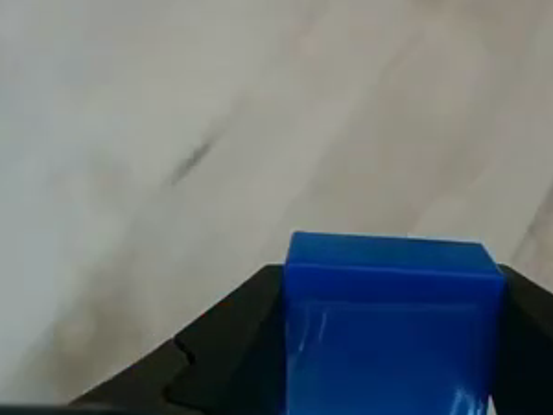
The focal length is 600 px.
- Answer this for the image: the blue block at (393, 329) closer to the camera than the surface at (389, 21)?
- Yep.
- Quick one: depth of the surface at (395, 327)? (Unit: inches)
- 3.6 inches, roughly.
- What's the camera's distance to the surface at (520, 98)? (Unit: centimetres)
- It's roughly 28.9 centimetres from the lens.
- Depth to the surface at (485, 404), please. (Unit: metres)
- Depth: 0.093 metres.
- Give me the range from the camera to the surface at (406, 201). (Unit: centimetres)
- Roughly 26.7 centimetres.
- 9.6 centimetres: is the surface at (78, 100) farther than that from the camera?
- Yep.
